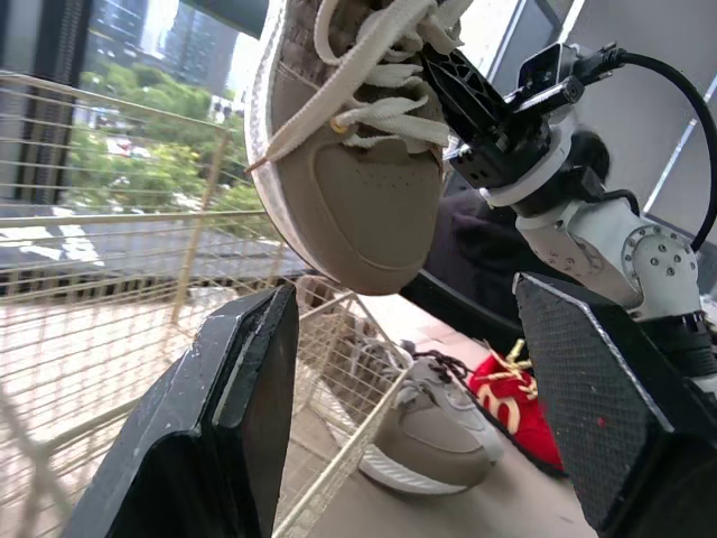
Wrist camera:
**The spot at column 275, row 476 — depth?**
7.3 cm

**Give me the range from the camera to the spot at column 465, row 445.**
36.5 cm

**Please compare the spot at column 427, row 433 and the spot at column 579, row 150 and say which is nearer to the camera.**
The spot at column 579, row 150

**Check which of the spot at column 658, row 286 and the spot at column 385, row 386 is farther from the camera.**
The spot at column 385, row 386

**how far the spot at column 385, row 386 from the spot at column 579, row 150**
24.0 cm

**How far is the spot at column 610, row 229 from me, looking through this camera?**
29.3 cm

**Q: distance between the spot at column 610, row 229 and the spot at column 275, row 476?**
28.9 cm

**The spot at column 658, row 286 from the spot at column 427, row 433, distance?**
20.3 cm

